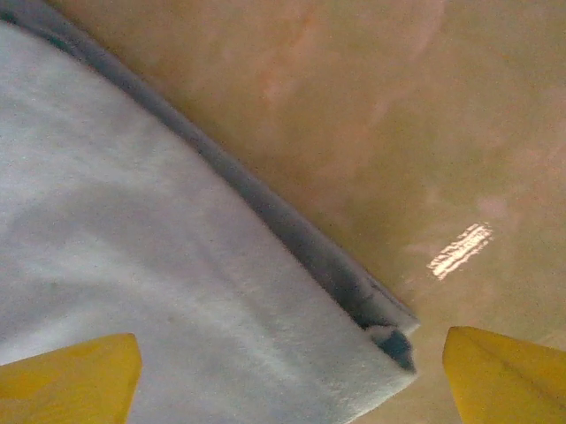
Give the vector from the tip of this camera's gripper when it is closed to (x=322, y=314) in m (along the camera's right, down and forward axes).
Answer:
(0.012, 0.002, 0.035)

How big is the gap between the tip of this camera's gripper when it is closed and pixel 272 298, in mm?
39

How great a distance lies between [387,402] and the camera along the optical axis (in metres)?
0.159

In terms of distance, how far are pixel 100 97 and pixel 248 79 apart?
0.056m

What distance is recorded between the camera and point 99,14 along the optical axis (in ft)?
0.402

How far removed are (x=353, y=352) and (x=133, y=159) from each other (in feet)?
0.363

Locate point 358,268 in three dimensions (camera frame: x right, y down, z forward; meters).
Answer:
(0.029, 0.023, 0.138)

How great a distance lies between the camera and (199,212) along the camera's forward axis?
134mm

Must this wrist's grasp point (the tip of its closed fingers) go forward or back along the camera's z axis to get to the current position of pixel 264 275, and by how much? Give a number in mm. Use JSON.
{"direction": "forward", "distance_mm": 38}

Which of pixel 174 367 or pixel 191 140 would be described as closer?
pixel 191 140

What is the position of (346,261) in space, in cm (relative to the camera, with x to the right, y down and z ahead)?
(2.4, 2.0, 13.6)

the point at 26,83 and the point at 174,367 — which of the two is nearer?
the point at 26,83

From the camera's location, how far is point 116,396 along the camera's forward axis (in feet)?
0.272

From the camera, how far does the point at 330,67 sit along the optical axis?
0.389 feet

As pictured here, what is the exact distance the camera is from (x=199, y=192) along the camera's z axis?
0.132m

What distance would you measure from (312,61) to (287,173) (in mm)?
41

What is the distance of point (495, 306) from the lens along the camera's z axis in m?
0.138

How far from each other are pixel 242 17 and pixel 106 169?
77 millimetres

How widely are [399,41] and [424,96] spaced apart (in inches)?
0.80

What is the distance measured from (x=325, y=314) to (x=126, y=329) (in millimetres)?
93

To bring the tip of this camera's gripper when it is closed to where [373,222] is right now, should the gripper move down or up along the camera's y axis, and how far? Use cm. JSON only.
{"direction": "up", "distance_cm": 3.3}

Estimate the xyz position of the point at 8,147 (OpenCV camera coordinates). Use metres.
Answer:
(-0.112, -0.026, 0.137)

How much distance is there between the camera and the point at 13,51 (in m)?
0.125

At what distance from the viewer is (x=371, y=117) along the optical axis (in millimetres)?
122
